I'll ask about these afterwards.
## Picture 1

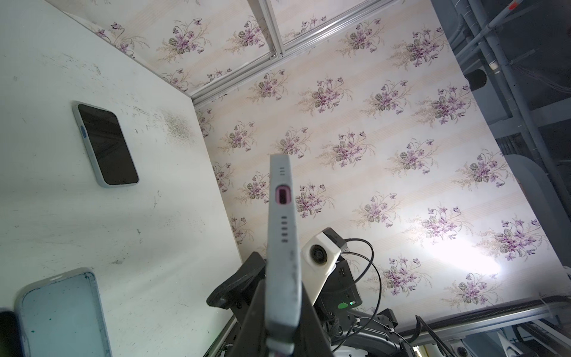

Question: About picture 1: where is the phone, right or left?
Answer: Left

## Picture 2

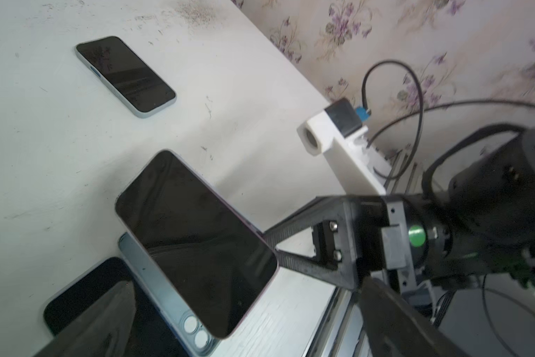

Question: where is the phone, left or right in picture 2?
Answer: Left

